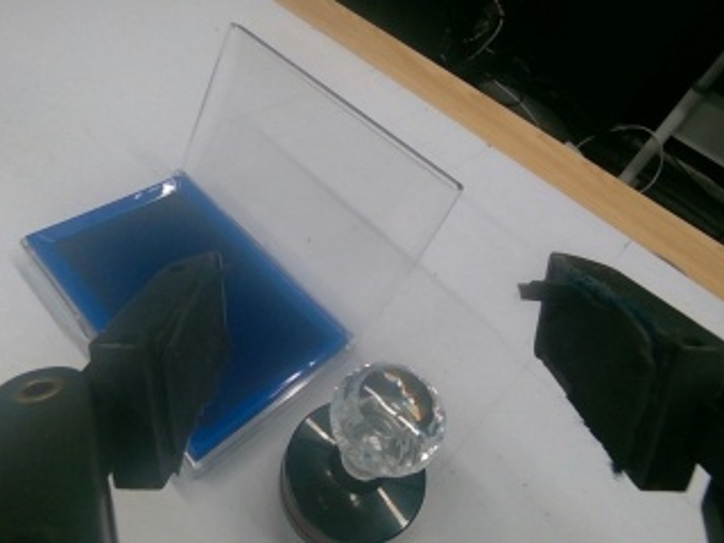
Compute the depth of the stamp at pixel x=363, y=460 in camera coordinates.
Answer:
0.140 metres
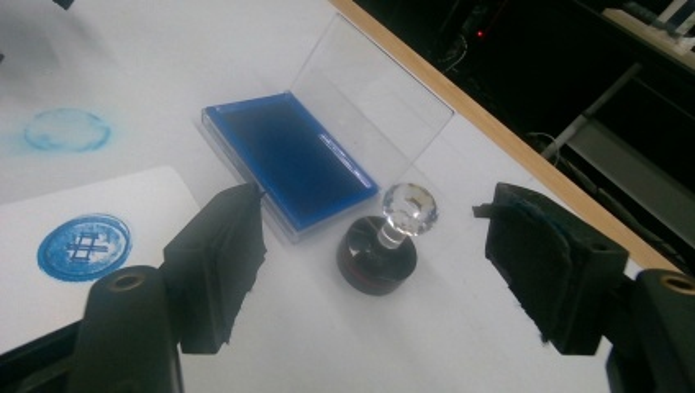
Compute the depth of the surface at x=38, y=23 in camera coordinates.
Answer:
0.308 metres
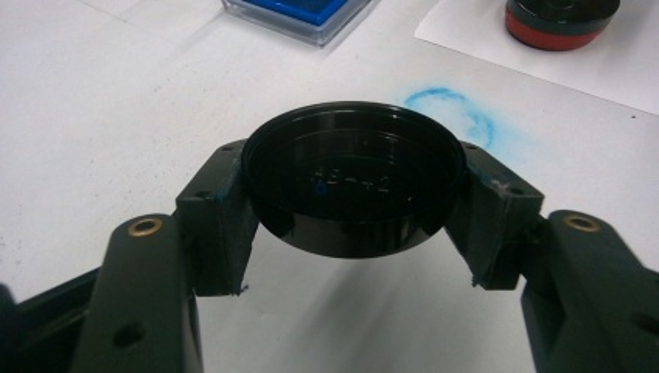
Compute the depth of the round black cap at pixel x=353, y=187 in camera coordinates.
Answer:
0.099 metres
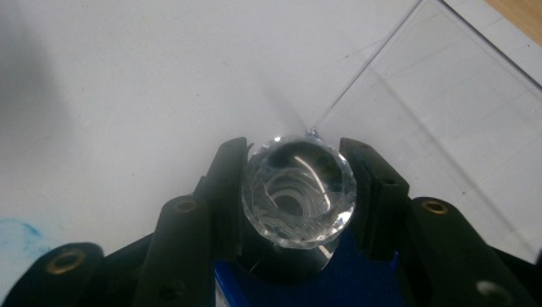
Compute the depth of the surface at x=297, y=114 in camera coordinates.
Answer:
0.183 metres
